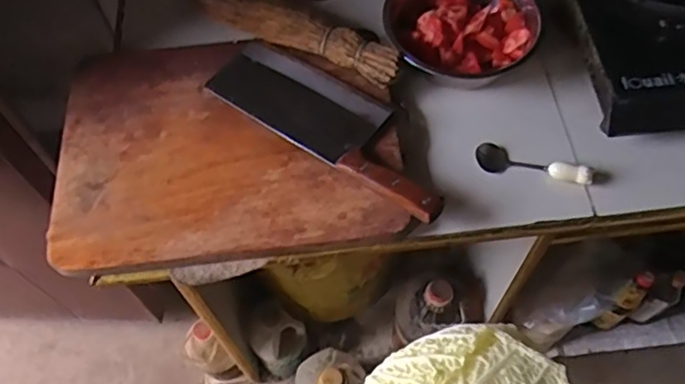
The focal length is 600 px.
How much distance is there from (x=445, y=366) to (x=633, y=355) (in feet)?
4.58

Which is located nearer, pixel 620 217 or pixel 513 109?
pixel 620 217

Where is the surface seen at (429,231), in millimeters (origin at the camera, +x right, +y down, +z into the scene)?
(98, 44, 680)

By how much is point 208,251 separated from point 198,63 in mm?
275

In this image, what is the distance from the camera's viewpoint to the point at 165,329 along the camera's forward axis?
4.853 ft

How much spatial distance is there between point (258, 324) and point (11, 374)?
72.8cm

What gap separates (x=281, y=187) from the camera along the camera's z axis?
689mm

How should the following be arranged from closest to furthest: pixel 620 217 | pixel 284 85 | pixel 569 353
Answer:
pixel 620 217
pixel 284 85
pixel 569 353

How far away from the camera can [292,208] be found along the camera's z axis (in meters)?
0.67

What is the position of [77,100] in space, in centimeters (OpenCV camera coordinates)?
(-33.2, -11.4, 75.3)

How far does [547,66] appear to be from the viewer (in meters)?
0.81

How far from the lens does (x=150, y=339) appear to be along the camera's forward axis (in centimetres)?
150.0

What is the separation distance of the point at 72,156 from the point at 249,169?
21.7cm

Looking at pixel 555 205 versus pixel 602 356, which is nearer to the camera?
pixel 555 205

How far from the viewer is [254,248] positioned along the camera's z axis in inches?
25.87

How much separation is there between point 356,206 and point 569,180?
25.2cm

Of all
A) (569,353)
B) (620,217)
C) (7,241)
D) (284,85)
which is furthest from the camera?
(569,353)

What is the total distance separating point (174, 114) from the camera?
29.27 inches

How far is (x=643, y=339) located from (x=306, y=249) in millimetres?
1136

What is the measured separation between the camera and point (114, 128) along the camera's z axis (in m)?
0.74

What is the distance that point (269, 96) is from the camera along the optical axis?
2.481 ft

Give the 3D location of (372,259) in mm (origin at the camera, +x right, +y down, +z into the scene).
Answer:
(58, 130, 1160)

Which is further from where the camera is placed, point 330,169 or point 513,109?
point 513,109
